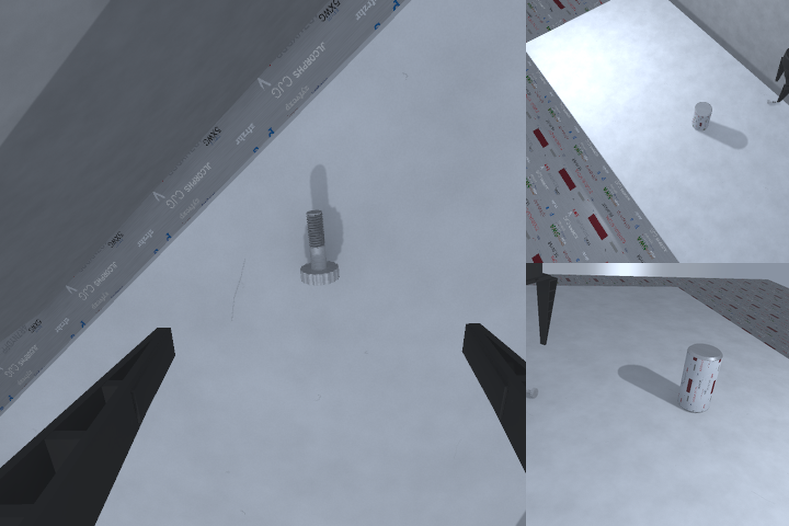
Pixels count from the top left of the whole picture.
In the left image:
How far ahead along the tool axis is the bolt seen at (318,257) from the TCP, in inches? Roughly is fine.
3 inches.
